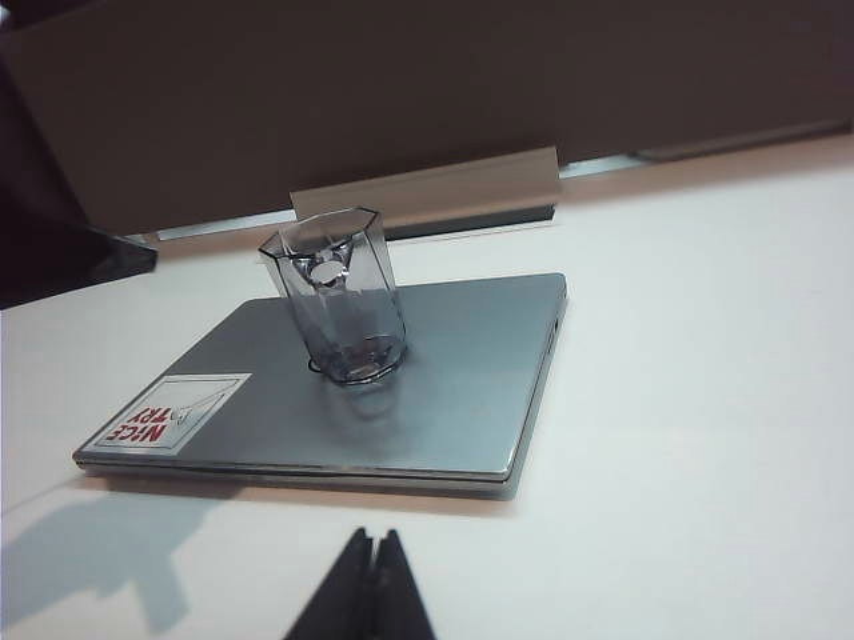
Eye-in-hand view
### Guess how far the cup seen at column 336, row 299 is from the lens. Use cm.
It's 38.2 cm away.

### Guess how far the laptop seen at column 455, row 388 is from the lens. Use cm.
It's 38.5 cm away.

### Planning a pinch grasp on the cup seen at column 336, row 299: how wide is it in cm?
It measures about 7.1 cm.

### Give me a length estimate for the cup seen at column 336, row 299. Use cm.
close to 12.5 cm

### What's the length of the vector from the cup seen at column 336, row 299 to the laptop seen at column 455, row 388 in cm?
Around 9.4 cm, point to point.

